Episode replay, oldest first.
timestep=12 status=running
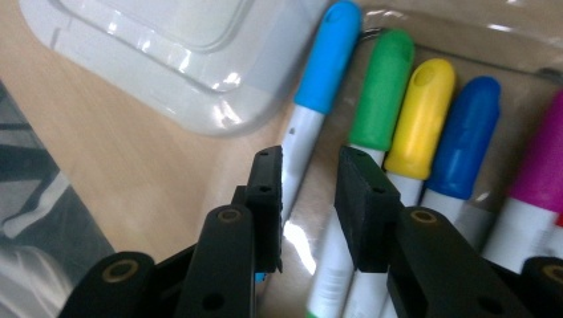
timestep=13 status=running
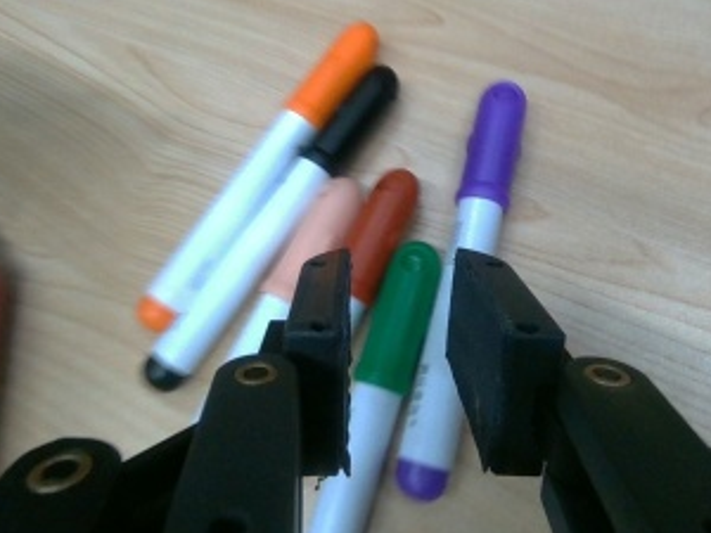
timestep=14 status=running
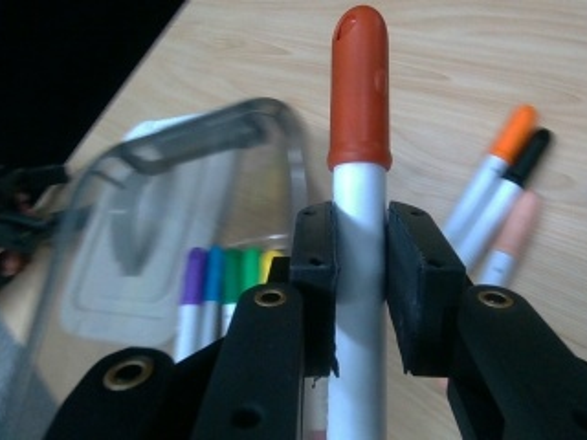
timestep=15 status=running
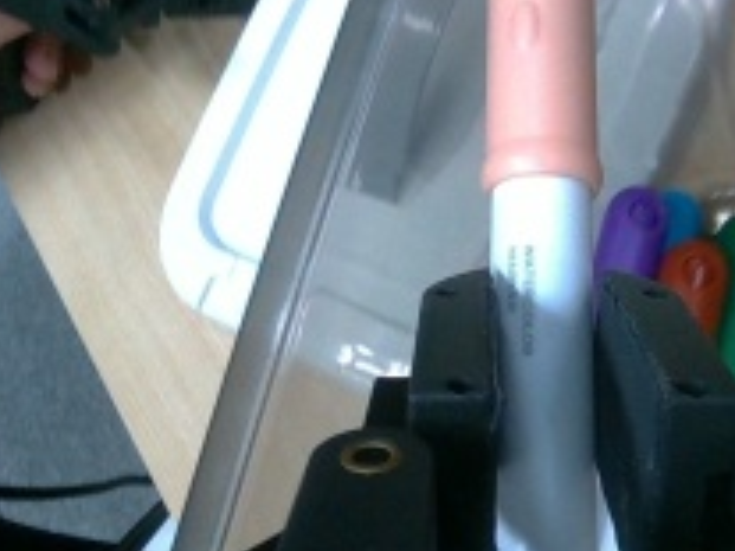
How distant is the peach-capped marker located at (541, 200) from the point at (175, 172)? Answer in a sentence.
My estimate is 10 in.

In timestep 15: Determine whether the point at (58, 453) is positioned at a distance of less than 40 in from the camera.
No.

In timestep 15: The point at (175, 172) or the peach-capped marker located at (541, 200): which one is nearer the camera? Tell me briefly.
the peach-capped marker located at (541, 200)

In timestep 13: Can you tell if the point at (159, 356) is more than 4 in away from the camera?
Yes.

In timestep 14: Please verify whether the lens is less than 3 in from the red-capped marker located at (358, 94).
No.

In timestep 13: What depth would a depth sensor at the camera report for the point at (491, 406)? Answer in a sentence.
It's roughly 3 in from the lens.

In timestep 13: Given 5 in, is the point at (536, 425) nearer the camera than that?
Yes.

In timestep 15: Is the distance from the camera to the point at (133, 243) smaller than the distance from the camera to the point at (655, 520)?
No.

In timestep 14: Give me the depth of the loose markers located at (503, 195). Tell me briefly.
Depth: 10 in.

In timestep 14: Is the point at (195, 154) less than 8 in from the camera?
No.

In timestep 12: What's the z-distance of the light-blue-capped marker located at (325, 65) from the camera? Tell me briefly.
Approximately 5 in.

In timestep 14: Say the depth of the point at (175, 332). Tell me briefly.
Looks like 13 in.

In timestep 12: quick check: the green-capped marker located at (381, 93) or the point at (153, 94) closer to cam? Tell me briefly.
Looks like the green-capped marker located at (381, 93).

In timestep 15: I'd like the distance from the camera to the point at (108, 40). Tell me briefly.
Approximately 11 in.

